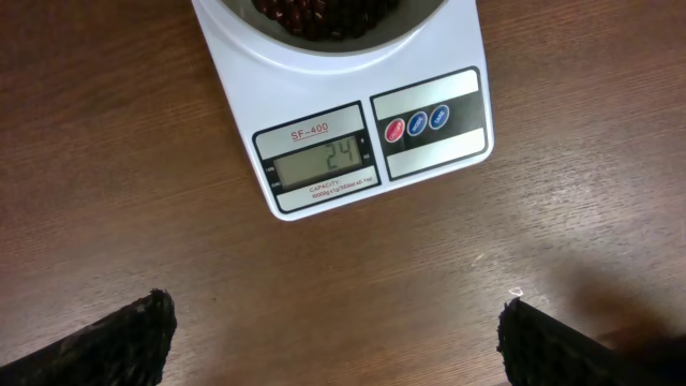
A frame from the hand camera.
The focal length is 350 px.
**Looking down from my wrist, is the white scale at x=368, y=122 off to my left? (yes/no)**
No

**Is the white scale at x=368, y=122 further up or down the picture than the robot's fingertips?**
Up

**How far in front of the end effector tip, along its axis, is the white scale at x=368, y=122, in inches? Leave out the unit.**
5.5

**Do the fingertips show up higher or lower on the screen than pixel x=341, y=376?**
Higher

